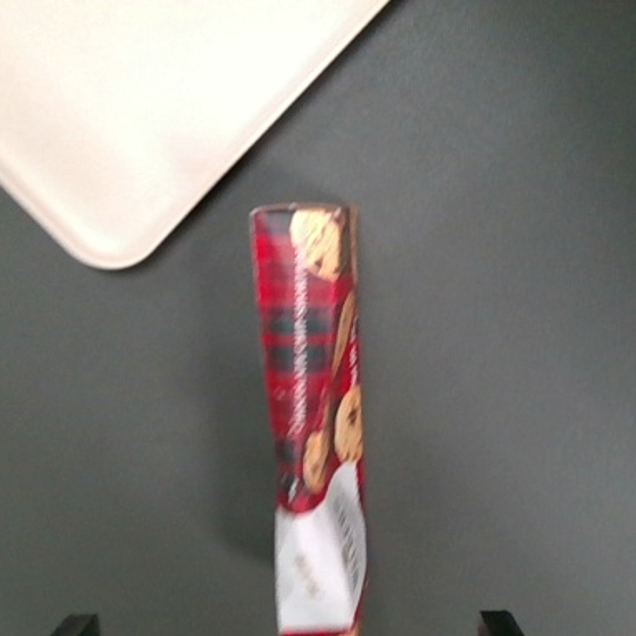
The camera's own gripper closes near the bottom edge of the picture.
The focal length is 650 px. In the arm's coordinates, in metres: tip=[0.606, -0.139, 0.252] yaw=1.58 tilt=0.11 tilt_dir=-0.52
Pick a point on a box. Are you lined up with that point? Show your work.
Box: pixel (313, 418)
Where the gripper would land: (323, 431)
Offset right in the image: about -0.004 m
Offset up in the image: about 0.008 m
Image right, in the arm's axes = (cos(yaw), sin(yaw)) = (cos(1.58), sin(1.58)) = (-0.009, 1.000)
Image up, in the arm's axes = (-sin(yaw), cos(yaw)) = (-1.000, -0.009)
Move = offset right * image right + offset up * image up = -0.004 * (-0.009, 1.000) + 0.008 * (-1.000, -0.009) = (-0.008, -0.004) m
Target = tip + move = (0.606, -0.139) + (-0.008, -0.004) = (0.598, -0.143) m
Length of the move = sqrt((-0.008)^2 + (-0.004)^2) = 0.009 m
Lined up (within 0.02 m)? 0.009 < 0.02, so yes
